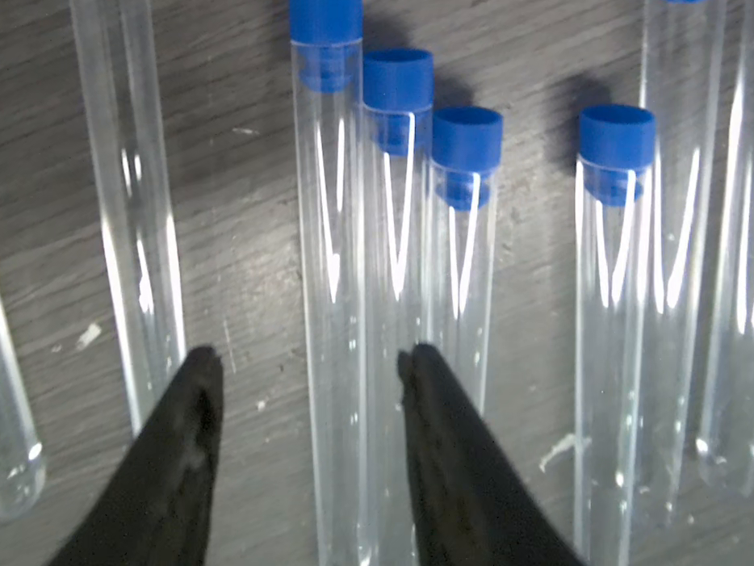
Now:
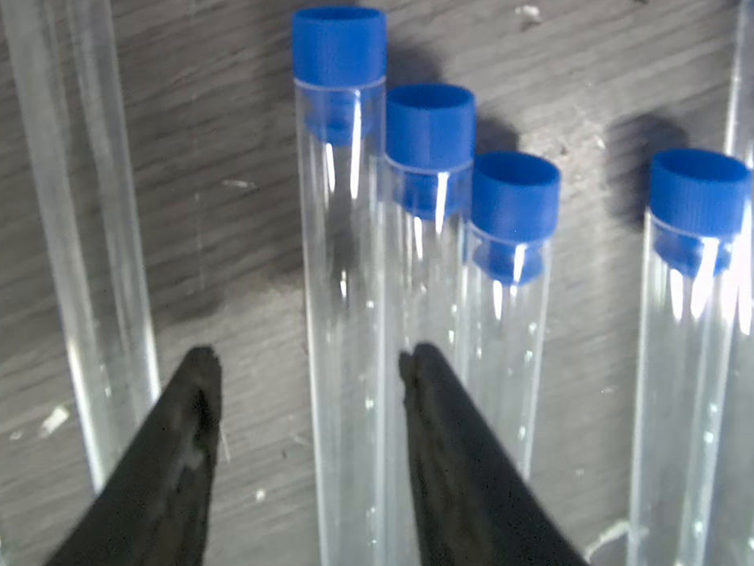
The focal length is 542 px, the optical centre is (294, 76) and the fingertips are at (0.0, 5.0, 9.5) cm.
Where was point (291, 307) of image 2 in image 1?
[288, 236]
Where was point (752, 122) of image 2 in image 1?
[660, 82]
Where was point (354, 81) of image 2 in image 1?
[337, 39]
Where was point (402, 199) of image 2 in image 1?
[376, 138]
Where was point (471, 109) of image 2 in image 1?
[431, 63]
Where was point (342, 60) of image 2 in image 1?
[328, 22]
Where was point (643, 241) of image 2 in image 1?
[576, 182]
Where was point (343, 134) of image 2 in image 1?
[329, 82]
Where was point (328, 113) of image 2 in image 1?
[317, 65]
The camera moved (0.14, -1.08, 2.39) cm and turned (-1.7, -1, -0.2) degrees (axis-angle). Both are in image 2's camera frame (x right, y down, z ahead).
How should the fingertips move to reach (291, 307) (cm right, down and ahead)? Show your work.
Match in image 1: (288, 236)
Lens distortion: small
With the camera's turn undone = (288, 236) rotated by (1.7, 1, 0.2) degrees = (297, 219)
Disparity in y = 219 - 307 = -88 px
Pixels from centre = 219 - 76 = 143 px
Depth = (focal length * move down - pixels from centre * move ahead) / disparity = (542 * (-1.08) - 143 * 2.39) / (-88) = (-585.36 - 341.77) / (-88) = -927.13 / (-88) = 10.5 cm
Right of the camera ≈ -0.1 cm
Down from the camera ≈ 4.2 cm
Offset = (right, down, depth) - fingertips = (-0.1, 4.2, 10.5) - (0.0, 5.0, 9.5) = (-0.1, -0.8, 1.0) cm
Would the fingertips close on that exact spot? maybe
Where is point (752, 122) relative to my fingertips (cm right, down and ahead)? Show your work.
Match in image 1: (660, 82)
Lens distortion: small
With the camera's turn undone = (660, 82) rotated by (1.7, 1, 0.2) degrees = (674, 67)
Disparity in x = 674 - 752 = -78 px
Pixels from centre = 674 - 294 = 380 px
Depth = (focal length * move right - pixels from centre * move ahead) / disparity = (542 * 0.14 - 380 * 2.39) / (-78) = (75.88 - 908.2) / (-78) = -832.32 / (-78) = 10.7 cm
Right of the camera = (x - centre x) * depth / focal length = (752 - 294) * 10.7 / 542 = 9.0 cm
Down from the camera = (y - centre y) * depth / focal length = (122 - 76) * 10.7 / 542 = 0.9 cm
Offset = (right, down, depth) - fingertips = (9.0, 0.9, 10.7) - (0.0, 5.0, 9.5) = (9.0, -4.1, 1.2) cm
Would the fingertips close on that exact spot? no
